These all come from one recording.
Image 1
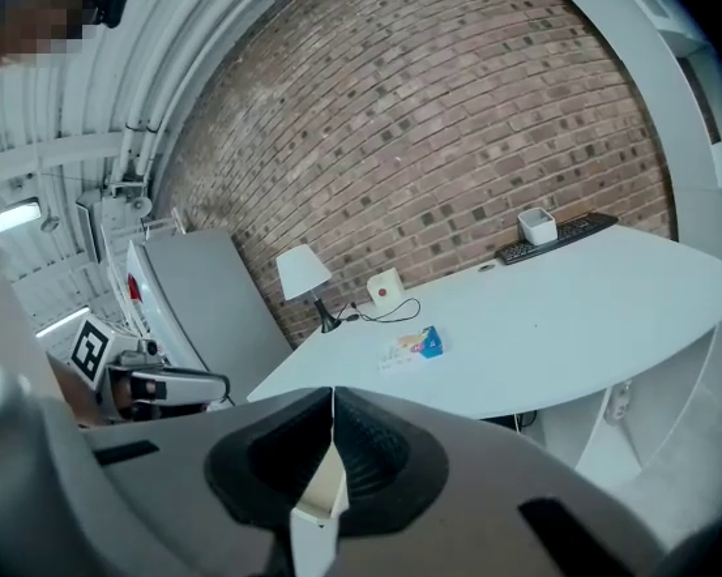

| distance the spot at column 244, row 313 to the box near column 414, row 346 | 36.9 inches. |
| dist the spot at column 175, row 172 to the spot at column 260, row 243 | 47.5 inches. |
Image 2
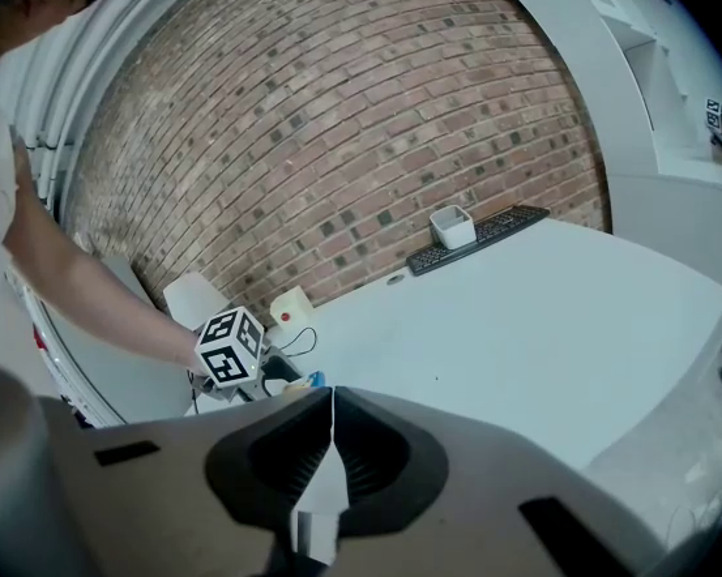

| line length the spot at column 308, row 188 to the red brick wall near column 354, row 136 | 8.4 inches. |
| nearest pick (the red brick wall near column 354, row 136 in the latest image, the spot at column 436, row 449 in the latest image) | The spot at column 436, row 449 in the latest image. |
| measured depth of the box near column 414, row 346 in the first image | 15.6 inches. |
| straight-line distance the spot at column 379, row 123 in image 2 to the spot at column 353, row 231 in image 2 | 13.7 inches. |
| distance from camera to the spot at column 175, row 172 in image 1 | 43.4 inches. |
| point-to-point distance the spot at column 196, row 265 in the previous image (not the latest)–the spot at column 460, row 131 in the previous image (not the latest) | 50.1 inches. |
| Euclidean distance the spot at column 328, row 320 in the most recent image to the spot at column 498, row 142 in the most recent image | 30.9 inches. |
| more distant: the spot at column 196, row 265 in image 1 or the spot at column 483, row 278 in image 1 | The spot at column 196, row 265 in image 1. |
